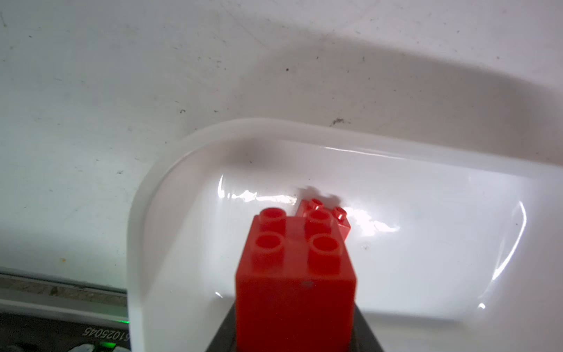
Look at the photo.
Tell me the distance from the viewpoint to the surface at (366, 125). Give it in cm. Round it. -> approx. 14 centimeters
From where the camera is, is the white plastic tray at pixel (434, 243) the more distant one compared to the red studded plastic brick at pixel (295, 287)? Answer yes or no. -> yes
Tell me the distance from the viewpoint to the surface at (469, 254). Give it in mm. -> approx. 168 millimeters
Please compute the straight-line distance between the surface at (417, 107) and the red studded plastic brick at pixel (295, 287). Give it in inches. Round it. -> approx. 5 inches
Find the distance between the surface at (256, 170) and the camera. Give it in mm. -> approx. 146 millimeters
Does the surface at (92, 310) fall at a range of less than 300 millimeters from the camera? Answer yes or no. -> yes
